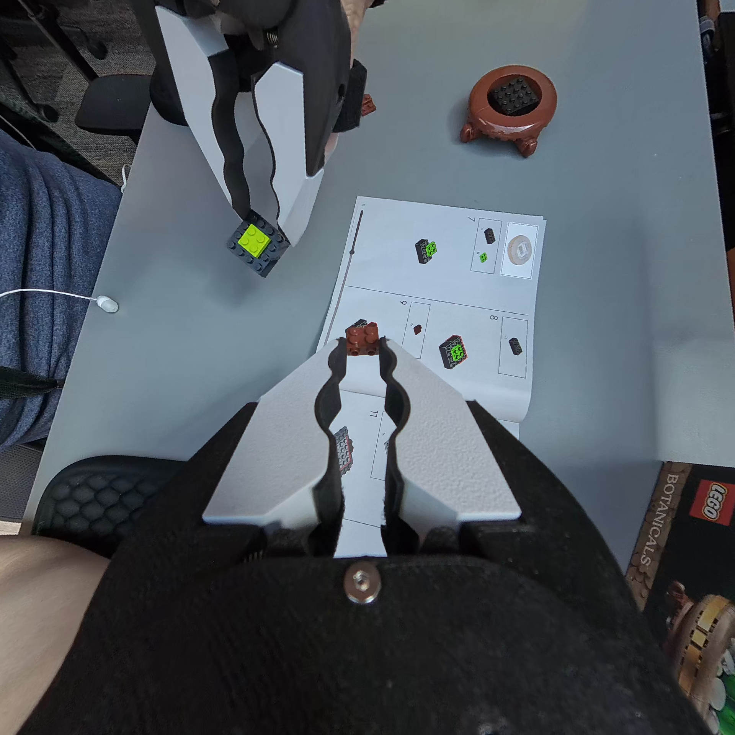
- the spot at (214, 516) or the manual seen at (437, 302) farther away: the manual seen at (437, 302)
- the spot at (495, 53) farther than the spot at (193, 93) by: 18 cm
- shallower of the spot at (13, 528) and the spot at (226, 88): the spot at (226, 88)
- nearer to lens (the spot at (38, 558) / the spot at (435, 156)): the spot at (38, 558)
